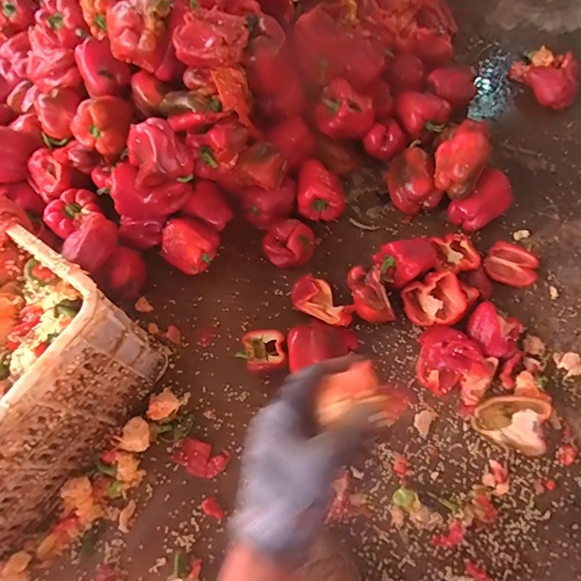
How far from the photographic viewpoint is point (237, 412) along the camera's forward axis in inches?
28.23

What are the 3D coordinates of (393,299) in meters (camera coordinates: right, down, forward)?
(0.185, 0.017, 0.778)

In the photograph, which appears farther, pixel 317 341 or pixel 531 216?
pixel 531 216

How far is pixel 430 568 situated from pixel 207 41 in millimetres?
839

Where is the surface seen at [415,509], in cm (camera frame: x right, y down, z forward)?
(18.5, 32.6, 64.1)

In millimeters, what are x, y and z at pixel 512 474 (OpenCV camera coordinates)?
(339, 281, 660)

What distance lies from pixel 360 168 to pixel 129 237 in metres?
0.48

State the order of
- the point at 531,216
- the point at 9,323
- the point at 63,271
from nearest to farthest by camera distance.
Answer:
the point at 63,271, the point at 9,323, the point at 531,216

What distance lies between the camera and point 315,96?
803 millimetres

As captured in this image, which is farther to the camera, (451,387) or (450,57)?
(450,57)

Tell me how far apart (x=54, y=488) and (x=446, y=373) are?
25.04 inches

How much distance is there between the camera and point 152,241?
803 millimetres

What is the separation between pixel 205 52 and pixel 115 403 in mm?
553

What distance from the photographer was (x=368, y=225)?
0.85 meters

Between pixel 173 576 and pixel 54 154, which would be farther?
pixel 54 154

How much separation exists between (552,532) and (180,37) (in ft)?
3.02

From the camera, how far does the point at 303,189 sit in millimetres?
791

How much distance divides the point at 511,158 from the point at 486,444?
23.33 inches

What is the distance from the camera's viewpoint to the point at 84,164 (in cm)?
77.8

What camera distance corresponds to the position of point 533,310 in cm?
77.0

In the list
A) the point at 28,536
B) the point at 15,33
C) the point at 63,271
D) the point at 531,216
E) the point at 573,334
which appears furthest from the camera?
the point at 15,33

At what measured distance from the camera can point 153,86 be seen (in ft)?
2.43

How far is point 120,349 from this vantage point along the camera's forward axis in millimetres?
595
